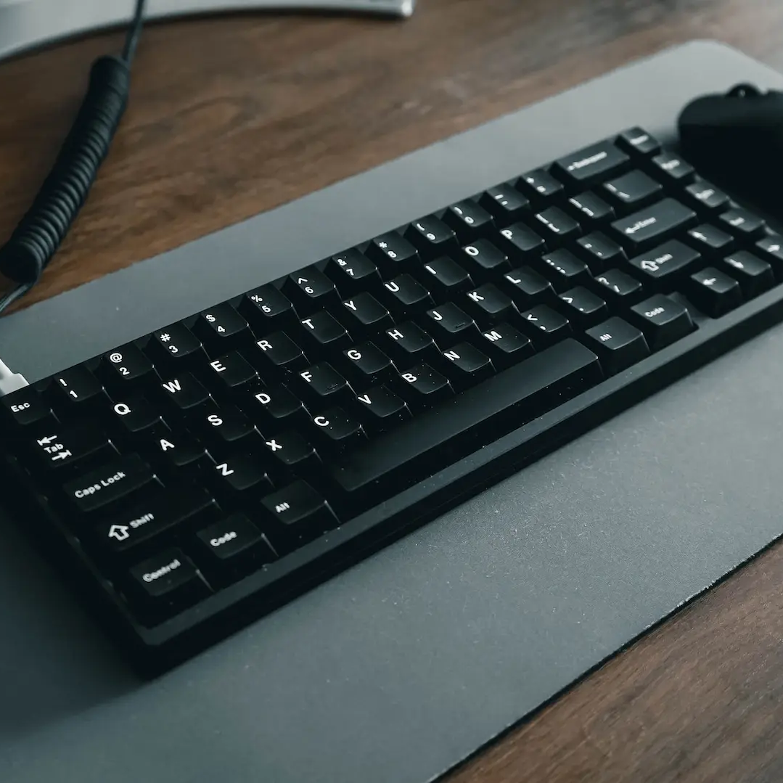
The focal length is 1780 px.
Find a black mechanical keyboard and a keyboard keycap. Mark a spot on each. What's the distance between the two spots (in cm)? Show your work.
Black mechanical keyboard: at (379, 390), depth ≈ 61.5 cm
Keyboard keycap: at (467, 421), depth ≈ 61.4 cm
Difference across the image ≈ 3.2 cm
Depth difference = 61.5 - 61.4 = 0.1 cm
Distance = √(difference across the image² + depth difference²) = √(3.2² + 0.1²) = 3.2 cm
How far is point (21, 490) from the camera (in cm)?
58.0
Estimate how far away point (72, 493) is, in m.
0.566
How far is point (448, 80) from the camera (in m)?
0.833
